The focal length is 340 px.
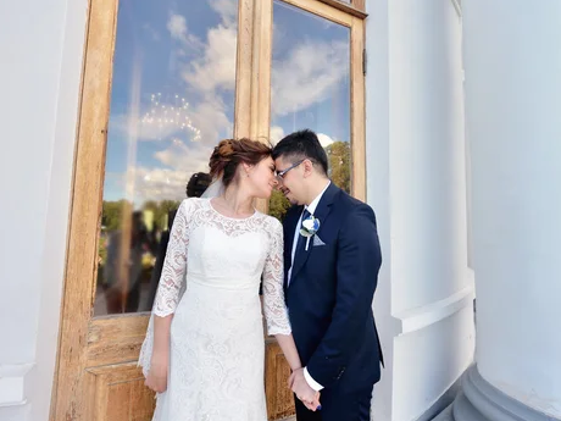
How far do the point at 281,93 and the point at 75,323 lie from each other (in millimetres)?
1902

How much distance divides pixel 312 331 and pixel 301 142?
931 millimetres

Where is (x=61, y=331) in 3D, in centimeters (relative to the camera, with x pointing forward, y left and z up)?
(163, 105, -58)

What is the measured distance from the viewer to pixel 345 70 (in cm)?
274

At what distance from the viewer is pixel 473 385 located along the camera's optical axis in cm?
220

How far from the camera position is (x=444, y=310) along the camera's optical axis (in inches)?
109

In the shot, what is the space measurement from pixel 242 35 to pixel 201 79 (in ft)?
1.44

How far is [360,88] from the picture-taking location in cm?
272

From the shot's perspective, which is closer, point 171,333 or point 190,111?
point 171,333

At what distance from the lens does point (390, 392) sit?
2.33 m

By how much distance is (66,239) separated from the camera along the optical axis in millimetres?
1623

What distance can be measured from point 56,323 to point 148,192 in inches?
30.2

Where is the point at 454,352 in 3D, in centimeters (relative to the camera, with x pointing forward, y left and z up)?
(295, -150, -121)

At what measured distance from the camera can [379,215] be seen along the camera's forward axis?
2535mm

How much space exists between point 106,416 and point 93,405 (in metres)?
0.10

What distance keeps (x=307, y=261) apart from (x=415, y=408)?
5.46 ft

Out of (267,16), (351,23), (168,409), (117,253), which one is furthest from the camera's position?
(351,23)

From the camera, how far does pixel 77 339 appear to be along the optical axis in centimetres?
166

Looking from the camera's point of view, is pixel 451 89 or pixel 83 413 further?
pixel 451 89

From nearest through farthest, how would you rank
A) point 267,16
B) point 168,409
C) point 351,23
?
1. point 168,409
2. point 267,16
3. point 351,23

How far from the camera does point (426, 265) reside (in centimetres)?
272

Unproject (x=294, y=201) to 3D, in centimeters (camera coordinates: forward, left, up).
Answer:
(182, -8, 5)

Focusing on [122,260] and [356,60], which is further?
[356,60]
